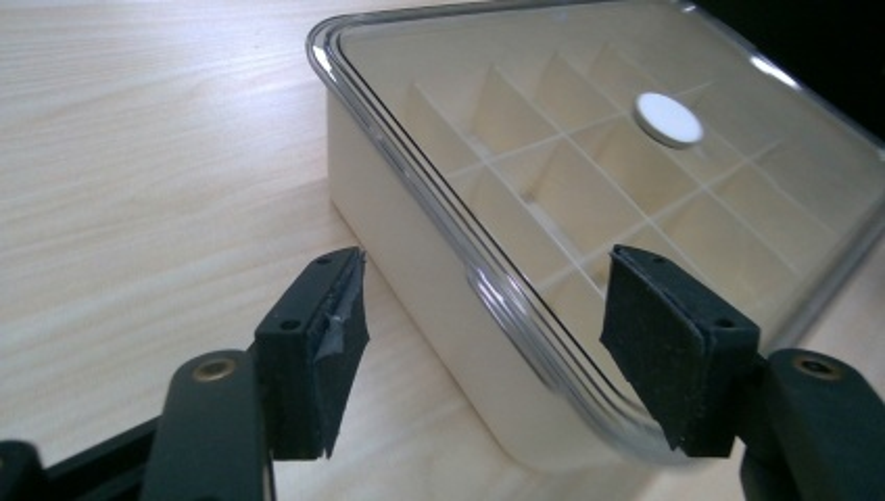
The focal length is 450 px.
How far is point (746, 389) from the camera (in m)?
0.070
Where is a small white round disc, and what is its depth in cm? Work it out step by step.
Pixel: (668, 120)
Opposite edges: (641, 94), (690, 143)
Size in pixels = √((690 - 641)² + (143 - 94)²) = 69 px
Actual size ≈ 4.4 cm
Depth = focal length · actual size / size in pixels = 450 · 4.4 / 69 = 28.7 cm
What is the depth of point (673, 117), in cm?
28.0
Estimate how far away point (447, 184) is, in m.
0.155
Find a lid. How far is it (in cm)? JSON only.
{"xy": [489, 90], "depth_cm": 26.8}
